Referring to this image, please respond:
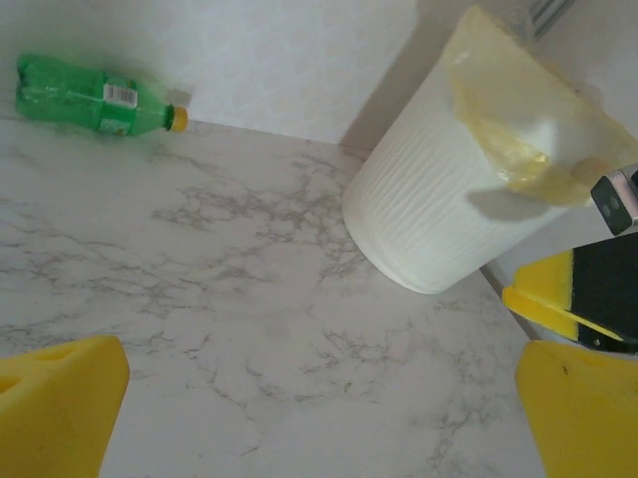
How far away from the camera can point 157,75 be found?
1.488ft

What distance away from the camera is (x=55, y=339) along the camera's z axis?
277 mm

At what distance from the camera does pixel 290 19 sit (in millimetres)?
469

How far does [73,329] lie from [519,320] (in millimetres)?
685

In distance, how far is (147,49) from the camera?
423mm

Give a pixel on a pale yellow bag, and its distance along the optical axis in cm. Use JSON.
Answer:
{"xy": [507, 119], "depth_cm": 36.8}

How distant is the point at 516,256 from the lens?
2.374ft

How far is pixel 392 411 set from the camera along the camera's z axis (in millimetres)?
399

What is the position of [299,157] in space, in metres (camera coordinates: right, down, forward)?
(-0.028, -0.125, 0.615)

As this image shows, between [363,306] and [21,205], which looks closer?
[21,205]

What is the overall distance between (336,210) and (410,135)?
0.162 meters

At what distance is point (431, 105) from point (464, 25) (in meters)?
0.084

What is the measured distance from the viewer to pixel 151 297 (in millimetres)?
337

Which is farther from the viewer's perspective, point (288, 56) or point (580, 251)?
point (288, 56)

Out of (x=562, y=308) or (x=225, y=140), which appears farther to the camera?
(x=225, y=140)

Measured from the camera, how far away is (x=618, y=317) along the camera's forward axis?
20.3 cm

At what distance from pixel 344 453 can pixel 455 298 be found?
1.107 ft

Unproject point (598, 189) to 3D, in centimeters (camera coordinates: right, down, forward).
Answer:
(21.7, -3.7, 29.9)
